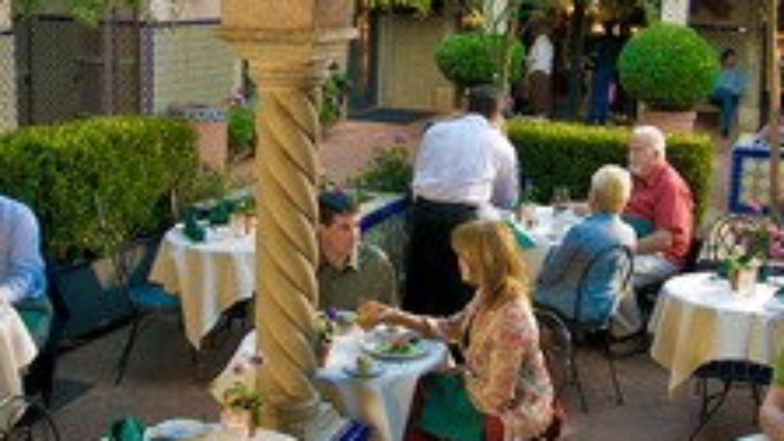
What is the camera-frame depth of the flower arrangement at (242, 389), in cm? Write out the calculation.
Opposite edges: (252, 355), (251, 423)
True size across the line of sight ≈ 26.9 cm
Size in the image = √((252 − 251)² + (423 − 355)²) = 68 px
Focal length ≈ 1220 px
Distance from the camera = focal length × true size / size in the image = 1220 × 26.9 / 68 = 482.6 cm
